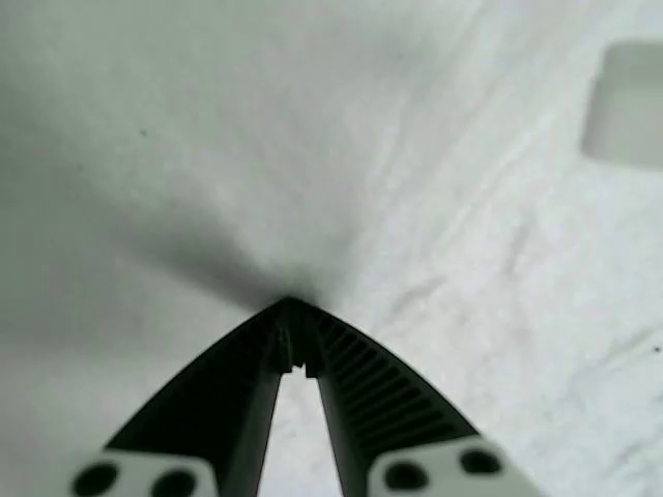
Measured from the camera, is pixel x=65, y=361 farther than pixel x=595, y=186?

yep

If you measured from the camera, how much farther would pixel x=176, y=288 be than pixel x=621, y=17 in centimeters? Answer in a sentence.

I'd say 3.8 centimeters.

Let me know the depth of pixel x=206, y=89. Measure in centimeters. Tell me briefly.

Close to 11.1 centimeters.

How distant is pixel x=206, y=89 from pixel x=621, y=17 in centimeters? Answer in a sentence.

It's about 9.6 centimeters.

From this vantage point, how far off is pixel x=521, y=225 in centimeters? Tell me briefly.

13.9 centimeters or so.

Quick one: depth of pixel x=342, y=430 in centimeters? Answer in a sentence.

I'd say 9.1 centimeters.

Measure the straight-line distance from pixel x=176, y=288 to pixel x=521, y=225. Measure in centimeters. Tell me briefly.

About 10.5 centimeters.

